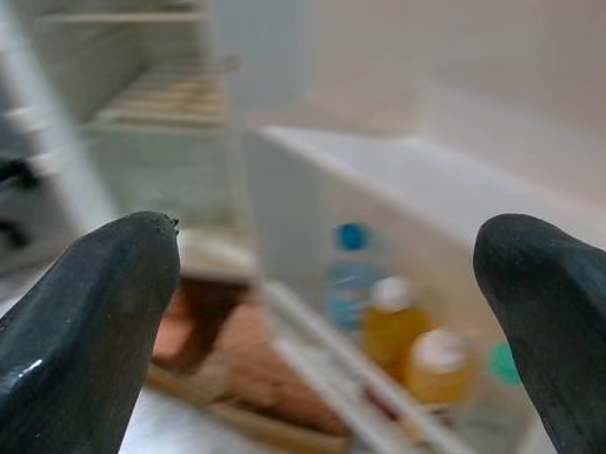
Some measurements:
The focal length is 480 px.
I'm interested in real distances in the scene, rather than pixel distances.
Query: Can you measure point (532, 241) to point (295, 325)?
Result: 51.2 centimeters
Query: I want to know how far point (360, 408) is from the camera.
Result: 53.3 centimeters
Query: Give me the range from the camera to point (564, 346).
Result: 7.3 centimeters
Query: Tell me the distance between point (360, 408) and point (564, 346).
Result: 49.4 centimeters
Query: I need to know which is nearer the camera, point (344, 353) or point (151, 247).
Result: point (151, 247)
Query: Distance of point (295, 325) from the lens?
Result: 58.1 centimeters
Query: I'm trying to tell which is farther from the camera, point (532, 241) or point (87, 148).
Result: point (87, 148)
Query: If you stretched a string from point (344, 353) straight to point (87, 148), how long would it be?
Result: 57.9 centimeters
